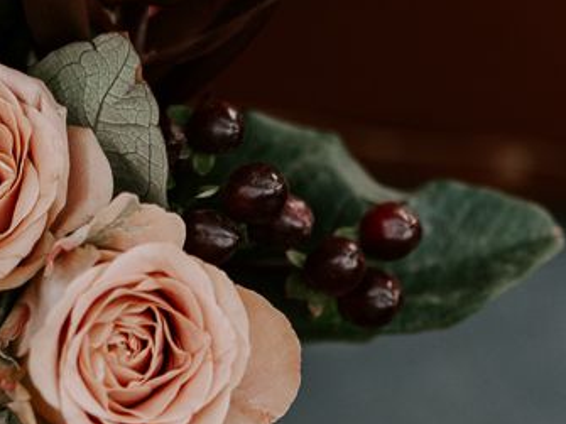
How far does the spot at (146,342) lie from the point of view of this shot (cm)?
47 cm
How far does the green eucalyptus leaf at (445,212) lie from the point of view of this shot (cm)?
55 cm
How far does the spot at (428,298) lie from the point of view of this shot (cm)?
54 cm
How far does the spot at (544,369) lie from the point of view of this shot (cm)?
82 cm
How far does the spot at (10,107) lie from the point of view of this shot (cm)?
46 cm
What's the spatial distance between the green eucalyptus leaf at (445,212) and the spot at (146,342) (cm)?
12 cm
